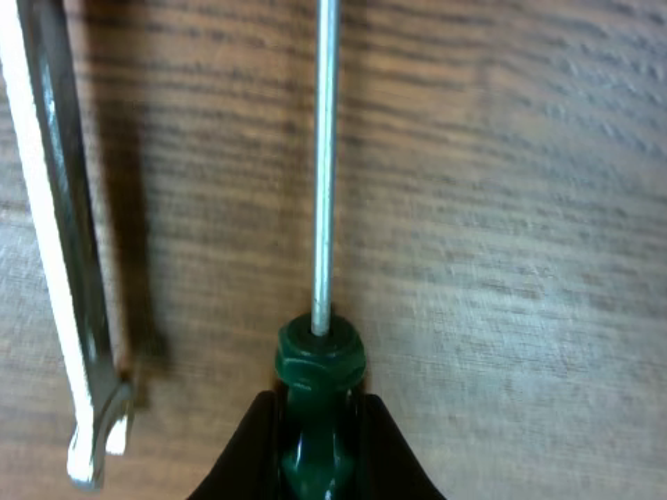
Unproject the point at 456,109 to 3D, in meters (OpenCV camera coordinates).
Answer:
(0.018, -0.021, 0.067)

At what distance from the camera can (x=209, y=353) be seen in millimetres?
90

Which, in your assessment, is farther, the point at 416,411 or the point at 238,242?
the point at 416,411

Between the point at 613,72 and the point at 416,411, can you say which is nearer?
the point at 613,72

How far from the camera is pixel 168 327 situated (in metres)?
0.086

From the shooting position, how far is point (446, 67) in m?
0.064

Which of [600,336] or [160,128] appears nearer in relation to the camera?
[160,128]

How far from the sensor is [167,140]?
6.8cm

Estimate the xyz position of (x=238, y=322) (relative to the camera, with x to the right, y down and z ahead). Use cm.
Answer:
(-1.8, 1.4, 8.6)

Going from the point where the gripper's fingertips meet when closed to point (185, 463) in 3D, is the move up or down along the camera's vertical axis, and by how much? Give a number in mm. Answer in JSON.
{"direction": "down", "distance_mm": 17}

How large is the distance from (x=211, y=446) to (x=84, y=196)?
0.222ft

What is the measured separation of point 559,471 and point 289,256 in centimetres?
9.3

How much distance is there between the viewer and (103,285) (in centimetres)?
7.5

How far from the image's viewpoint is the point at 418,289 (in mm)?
84

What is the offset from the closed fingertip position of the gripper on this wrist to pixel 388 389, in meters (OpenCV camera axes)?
(0.015, -0.005, 0.003)

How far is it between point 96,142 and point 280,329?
45 mm

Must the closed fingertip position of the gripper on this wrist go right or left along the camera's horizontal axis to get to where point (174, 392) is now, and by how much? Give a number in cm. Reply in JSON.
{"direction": "left", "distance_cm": 3.1}

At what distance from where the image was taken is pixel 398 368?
0.094 metres

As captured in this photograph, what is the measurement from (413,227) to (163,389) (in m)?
0.063

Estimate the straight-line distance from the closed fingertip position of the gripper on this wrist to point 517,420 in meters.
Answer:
0.047

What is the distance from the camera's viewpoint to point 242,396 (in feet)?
0.317

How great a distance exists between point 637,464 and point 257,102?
12.6 centimetres

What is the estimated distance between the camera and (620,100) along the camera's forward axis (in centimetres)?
6.8

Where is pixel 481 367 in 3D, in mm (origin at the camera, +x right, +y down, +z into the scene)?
(31, 24, 95)

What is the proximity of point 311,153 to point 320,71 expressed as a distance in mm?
12
